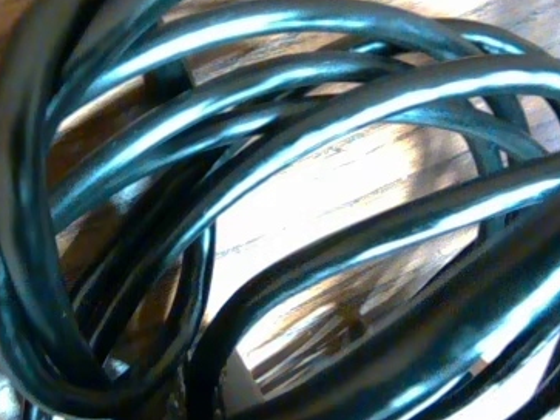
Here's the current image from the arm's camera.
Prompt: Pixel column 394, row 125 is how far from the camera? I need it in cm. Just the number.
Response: 9.6

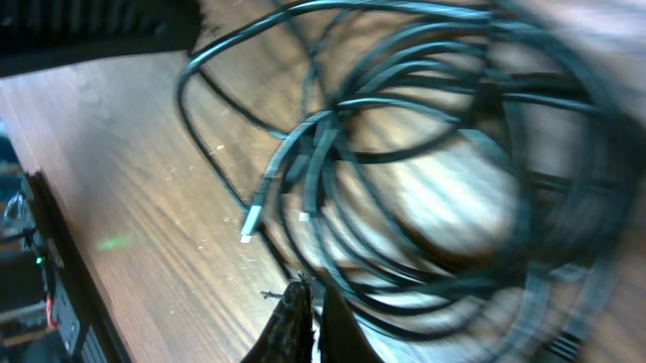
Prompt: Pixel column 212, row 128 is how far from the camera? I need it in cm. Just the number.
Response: 22.0

